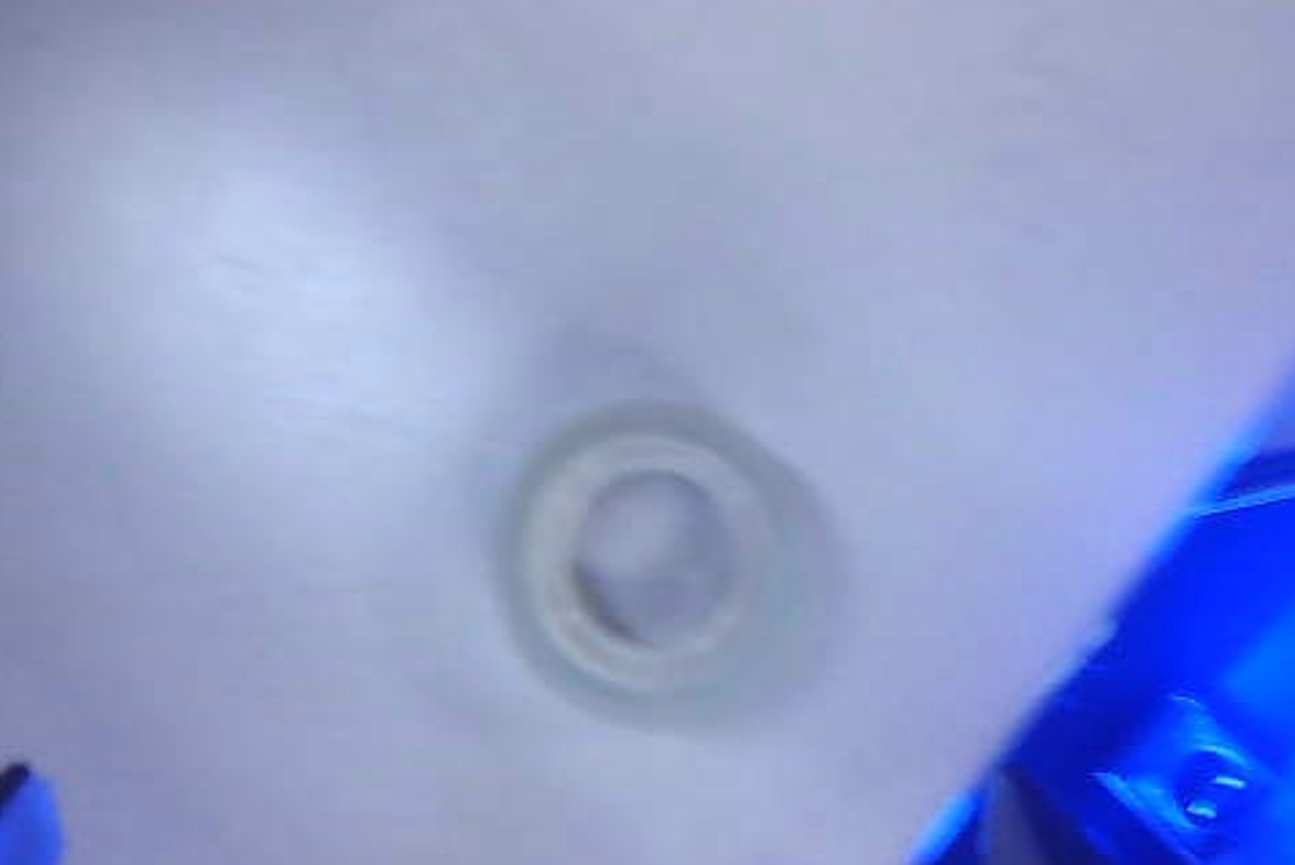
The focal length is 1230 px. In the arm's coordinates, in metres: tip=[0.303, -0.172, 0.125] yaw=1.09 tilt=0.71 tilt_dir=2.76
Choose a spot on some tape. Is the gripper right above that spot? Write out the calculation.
Tape: pixel (651, 565)
Where the gripper would land: (616, 661)
Gap right in the image ~ 0.005 m
Gap up in the image ~ 0.015 m
Image right, in the arm's axes = (cos(yaw), sin(yaw)) = (cos(1.09), sin(1.09)) = (0.462, 0.887)
Image up, in the arm's axes = (-sin(yaw), cos(yaw)) = (-0.887, 0.462)
Move = gap right * image right + gap up * image up = 0.005 * (0.462, 0.887) + 0.015 * (-0.887, 0.462) = (-0.011, 0.011) m
Target = tip + move = (0.303, -0.172) + (-0.011, 0.011) = (0.292, -0.161) m
Distance to move = sqrt((-0.011)**2 + 0.011**2) = 0.016 m
Lined up (within 0.02 m)? 0.016 < 0.02, so yes
